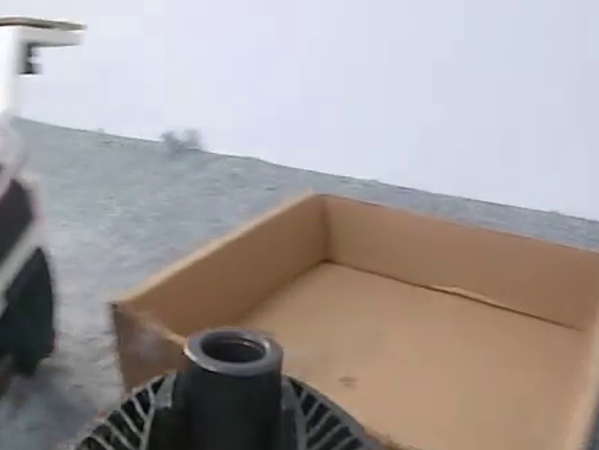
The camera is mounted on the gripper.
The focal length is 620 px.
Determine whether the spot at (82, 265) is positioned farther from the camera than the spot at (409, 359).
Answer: Yes.
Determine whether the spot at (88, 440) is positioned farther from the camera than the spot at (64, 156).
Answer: No.
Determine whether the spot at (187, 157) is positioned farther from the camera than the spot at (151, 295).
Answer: Yes.
